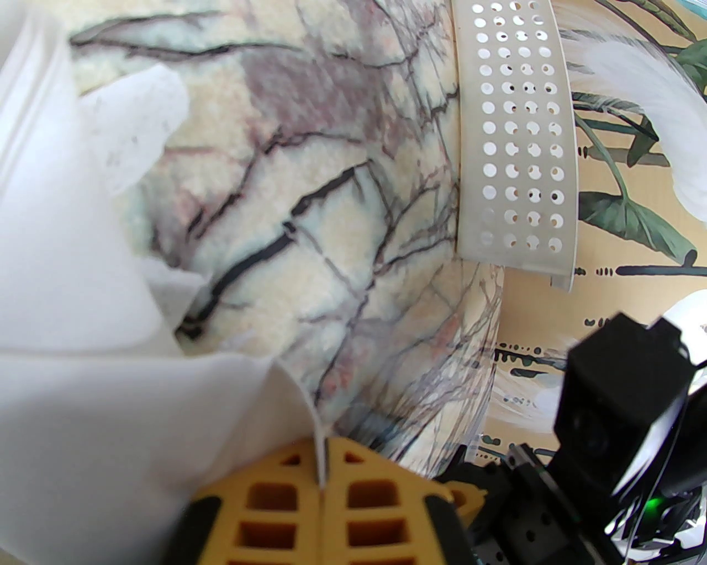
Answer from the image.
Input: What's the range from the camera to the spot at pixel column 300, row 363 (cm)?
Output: About 11.1 cm from the camera.
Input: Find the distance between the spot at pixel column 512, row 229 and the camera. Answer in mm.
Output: 208 mm.
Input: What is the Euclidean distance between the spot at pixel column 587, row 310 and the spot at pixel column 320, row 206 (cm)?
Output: Somewhere around 57.4 cm.
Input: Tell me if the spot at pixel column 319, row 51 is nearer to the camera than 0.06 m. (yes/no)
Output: No.
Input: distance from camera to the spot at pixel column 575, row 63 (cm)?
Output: 38.9 cm.
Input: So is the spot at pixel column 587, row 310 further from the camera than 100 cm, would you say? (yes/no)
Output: No.
